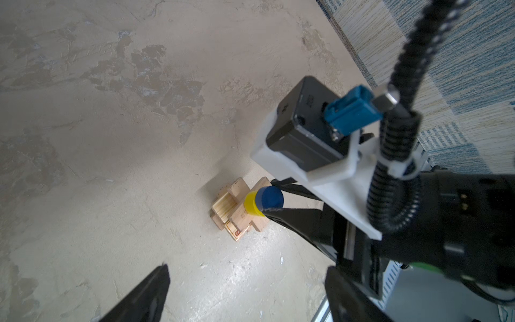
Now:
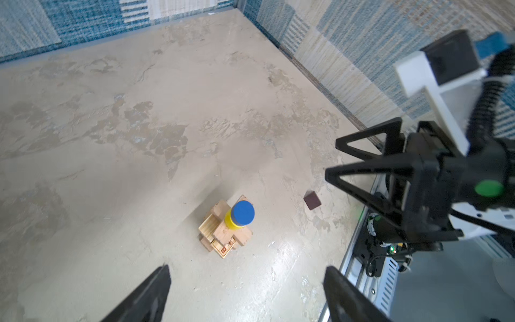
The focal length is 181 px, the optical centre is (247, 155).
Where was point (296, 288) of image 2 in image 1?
[302, 275]
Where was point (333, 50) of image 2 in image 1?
[385, 15]
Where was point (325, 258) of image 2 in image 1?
hidden
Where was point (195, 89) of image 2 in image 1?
[217, 38]
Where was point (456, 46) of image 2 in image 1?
moved
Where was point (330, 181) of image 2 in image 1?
moved
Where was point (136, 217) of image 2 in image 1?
[142, 183]
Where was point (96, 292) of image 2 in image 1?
[98, 259]
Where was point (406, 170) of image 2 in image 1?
moved
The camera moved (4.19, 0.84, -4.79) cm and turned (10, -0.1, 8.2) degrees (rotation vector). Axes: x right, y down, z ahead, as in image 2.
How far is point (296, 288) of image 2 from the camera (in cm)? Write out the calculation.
Match in image 1: (302, 275)
Lens distortion: small, but non-square pixels can throw off triangulation
Depth by eye ≈ 33.7 cm
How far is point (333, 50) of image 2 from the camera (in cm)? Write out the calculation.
Match in image 1: (385, 15)
Lens distortion: small, but non-square pixels can throw off triangulation
Depth by eye ≈ 57.9 cm
